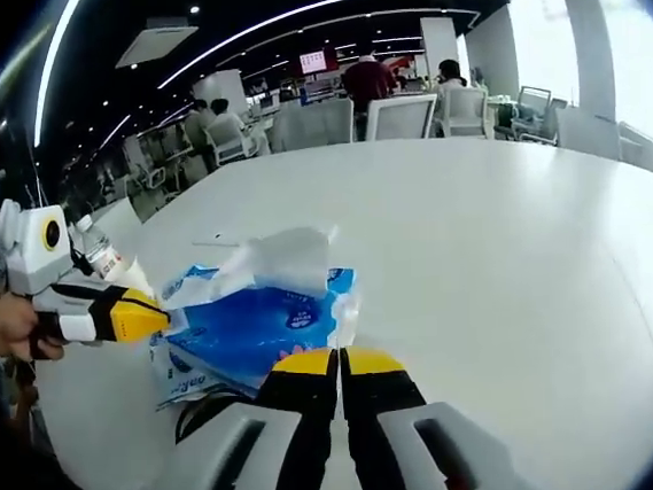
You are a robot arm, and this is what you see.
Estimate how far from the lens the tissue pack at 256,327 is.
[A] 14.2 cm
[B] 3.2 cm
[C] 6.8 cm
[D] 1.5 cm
[A] 14.2 cm
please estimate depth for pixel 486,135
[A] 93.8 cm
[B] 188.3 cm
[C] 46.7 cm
[B] 188.3 cm
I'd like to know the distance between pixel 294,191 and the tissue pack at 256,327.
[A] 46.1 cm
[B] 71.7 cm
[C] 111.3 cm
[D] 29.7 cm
[A] 46.1 cm
